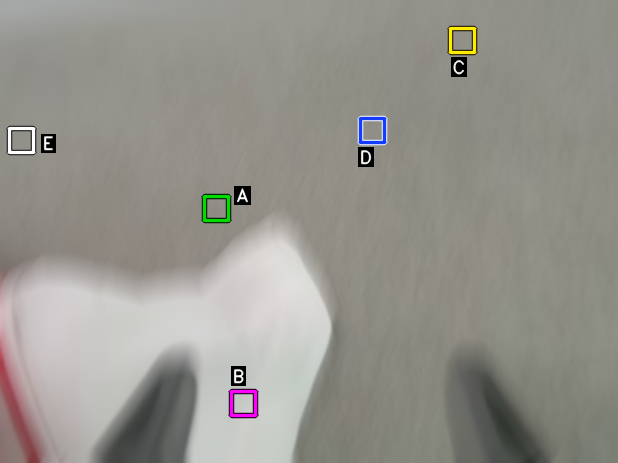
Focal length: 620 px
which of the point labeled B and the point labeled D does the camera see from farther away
the point labeled D
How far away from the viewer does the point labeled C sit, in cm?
about 28.8 cm
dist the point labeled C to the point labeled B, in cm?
about 19.9 cm
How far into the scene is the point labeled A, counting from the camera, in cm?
about 25.1 cm
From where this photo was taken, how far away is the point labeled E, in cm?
about 33.3 cm
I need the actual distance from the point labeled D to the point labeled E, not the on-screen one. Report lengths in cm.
about 19.4 cm
